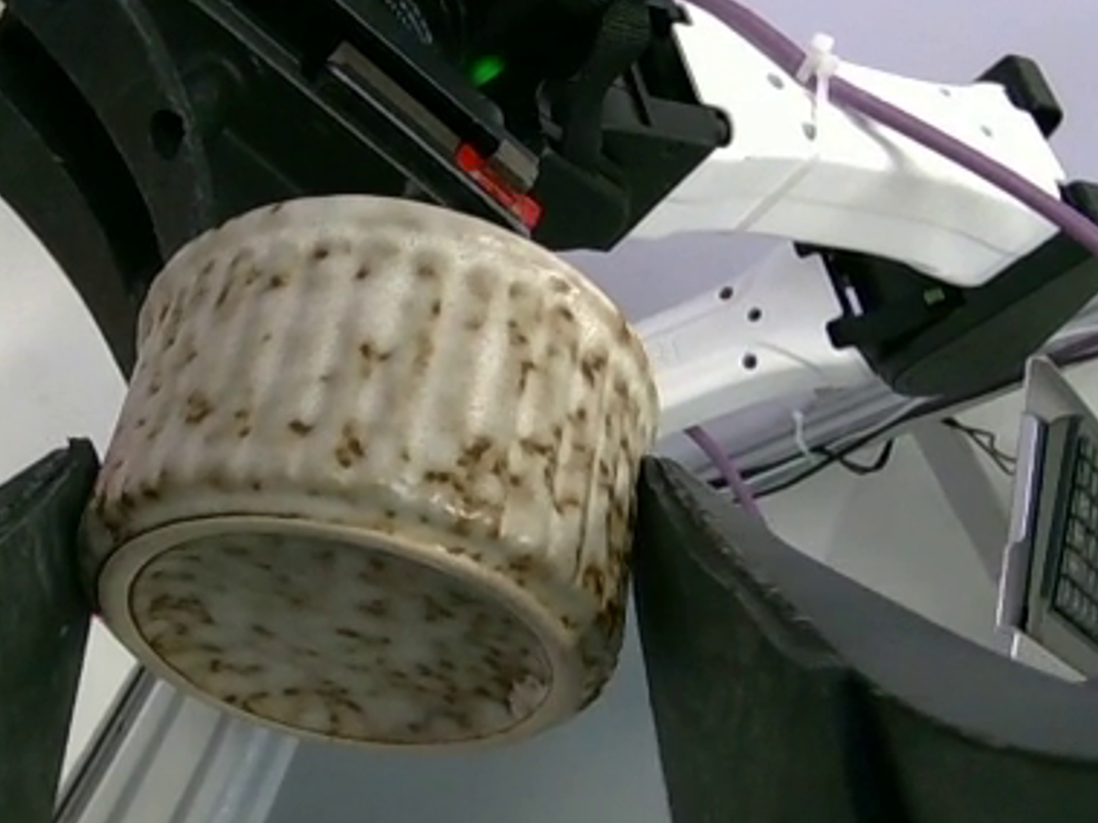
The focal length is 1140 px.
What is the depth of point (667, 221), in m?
0.348
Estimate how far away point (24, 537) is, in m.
0.118
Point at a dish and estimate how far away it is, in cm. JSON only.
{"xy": [375, 462], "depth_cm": 11.4}
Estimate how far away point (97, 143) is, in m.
0.203
